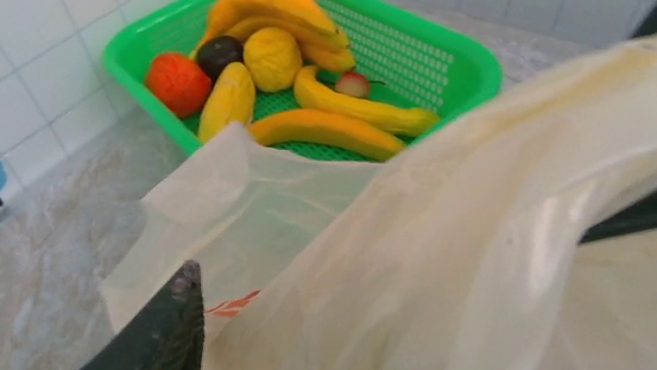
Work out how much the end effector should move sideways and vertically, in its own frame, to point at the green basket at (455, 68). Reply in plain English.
To center the green basket at (455, 68) on the tool axis, the gripper moves 16.6 cm right and 8.1 cm down.

